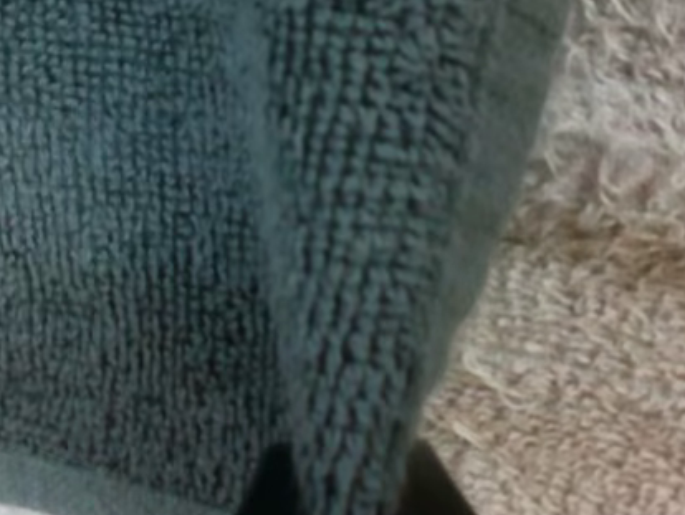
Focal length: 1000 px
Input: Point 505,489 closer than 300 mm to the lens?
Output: yes
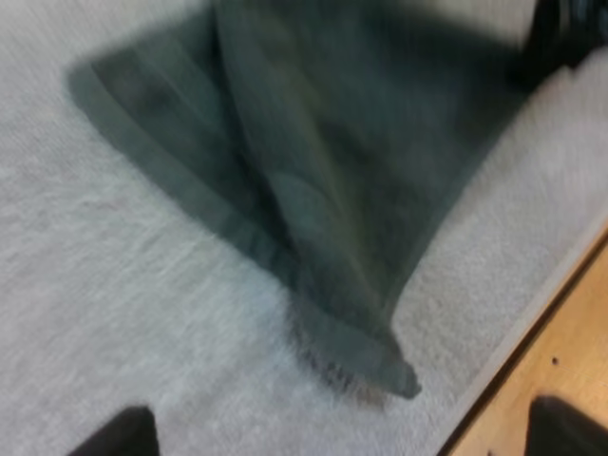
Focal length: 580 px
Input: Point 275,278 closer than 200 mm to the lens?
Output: no
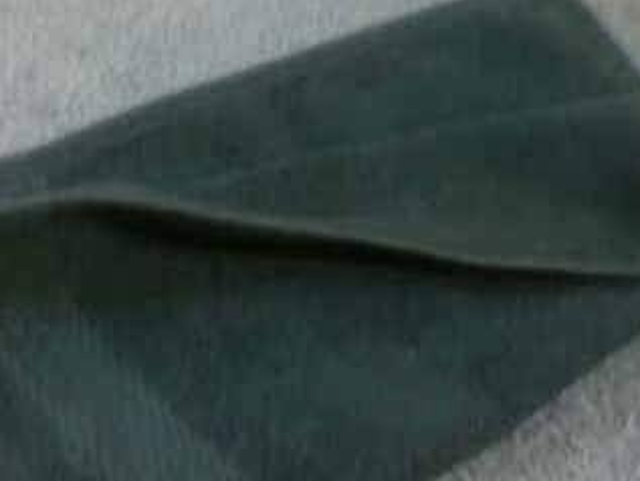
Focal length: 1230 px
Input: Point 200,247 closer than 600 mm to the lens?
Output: yes
